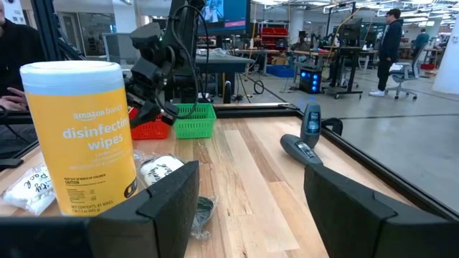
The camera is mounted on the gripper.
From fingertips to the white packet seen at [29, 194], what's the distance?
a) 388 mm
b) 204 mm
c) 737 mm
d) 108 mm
a) 388 mm
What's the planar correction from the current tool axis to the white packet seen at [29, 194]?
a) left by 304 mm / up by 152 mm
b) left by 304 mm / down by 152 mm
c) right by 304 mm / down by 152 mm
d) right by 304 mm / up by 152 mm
b) left by 304 mm / down by 152 mm
